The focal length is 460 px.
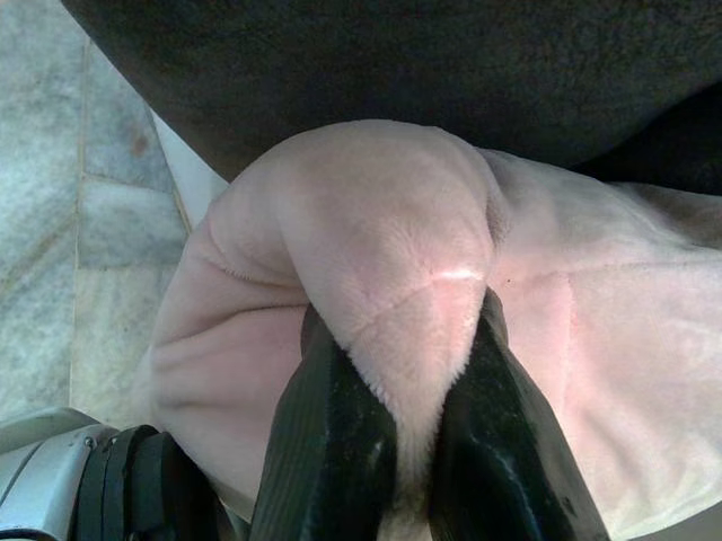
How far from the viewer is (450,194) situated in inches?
3.02

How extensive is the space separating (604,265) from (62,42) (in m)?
0.466

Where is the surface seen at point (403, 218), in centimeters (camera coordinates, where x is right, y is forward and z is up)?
(0.5, 6.5, 0.7)

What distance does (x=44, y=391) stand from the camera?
0.354 meters

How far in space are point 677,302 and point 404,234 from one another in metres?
0.095

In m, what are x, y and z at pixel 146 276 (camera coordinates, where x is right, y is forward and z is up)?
(-0.185, 0.381, -0.006)

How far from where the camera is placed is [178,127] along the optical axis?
18.1 cm

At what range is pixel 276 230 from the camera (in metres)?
0.083

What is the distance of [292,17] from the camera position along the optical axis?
0.350ft

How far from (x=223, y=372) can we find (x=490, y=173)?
88 mm

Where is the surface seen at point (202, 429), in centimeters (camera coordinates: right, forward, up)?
(-4.5, 12.4, -4.4)

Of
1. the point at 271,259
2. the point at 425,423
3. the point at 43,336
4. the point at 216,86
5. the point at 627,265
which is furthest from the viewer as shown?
the point at 43,336

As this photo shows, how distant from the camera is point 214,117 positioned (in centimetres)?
16.1

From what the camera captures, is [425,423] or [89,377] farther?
[89,377]

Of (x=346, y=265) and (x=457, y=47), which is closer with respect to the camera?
(x=346, y=265)

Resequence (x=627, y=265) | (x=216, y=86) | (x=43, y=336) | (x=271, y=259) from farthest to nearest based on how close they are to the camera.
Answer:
(x=43, y=336) → (x=216, y=86) → (x=627, y=265) → (x=271, y=259)

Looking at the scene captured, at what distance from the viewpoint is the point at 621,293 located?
0.375 feet

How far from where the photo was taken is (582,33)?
11.5 centimetres

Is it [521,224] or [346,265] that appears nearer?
[346,265]

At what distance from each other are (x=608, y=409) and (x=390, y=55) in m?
0.108

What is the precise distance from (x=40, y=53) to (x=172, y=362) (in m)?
0.404

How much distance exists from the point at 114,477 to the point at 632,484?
0.142m

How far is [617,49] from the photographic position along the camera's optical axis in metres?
0.121
